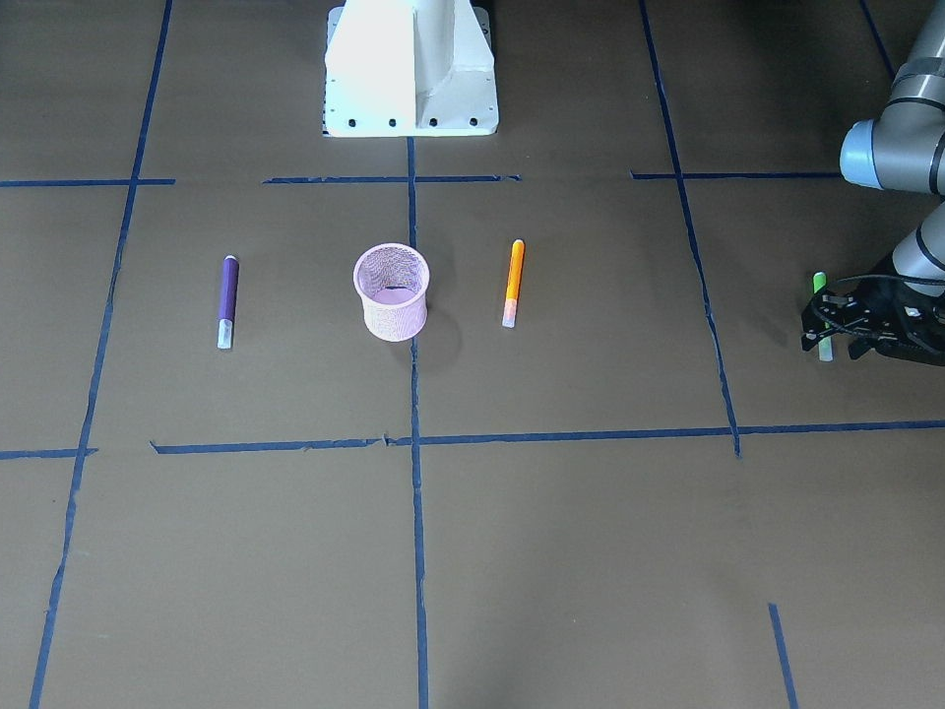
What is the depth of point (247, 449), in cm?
82.2
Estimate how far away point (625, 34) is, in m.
1.134
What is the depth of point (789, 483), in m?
0.838
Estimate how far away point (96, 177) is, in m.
0.971
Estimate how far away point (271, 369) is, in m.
0.866
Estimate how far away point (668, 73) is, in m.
1.106
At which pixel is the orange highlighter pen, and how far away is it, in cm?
(517, 252), 94.5 cm
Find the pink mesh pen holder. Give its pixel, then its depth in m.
(391, 279), 0.911 m
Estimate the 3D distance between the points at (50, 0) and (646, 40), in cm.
98.6
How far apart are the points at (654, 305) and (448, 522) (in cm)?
40.6
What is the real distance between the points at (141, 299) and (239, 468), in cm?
27.4
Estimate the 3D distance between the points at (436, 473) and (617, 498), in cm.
22.0
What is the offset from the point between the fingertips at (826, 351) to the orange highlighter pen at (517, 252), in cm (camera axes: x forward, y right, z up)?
5.0, -40.3, 13.8
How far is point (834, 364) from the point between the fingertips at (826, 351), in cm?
2.5
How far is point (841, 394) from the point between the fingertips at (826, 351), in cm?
5.9
